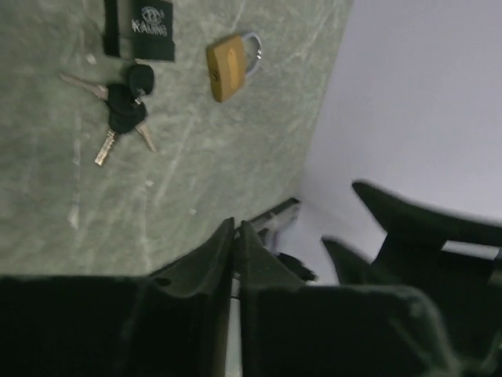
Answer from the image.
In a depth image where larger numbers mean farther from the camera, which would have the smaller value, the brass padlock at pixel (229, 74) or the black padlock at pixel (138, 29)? the black padlock
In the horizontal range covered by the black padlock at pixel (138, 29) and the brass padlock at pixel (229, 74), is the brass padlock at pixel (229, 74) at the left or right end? right
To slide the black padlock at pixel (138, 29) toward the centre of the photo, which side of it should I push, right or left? left
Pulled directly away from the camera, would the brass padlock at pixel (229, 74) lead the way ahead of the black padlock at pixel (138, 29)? yes
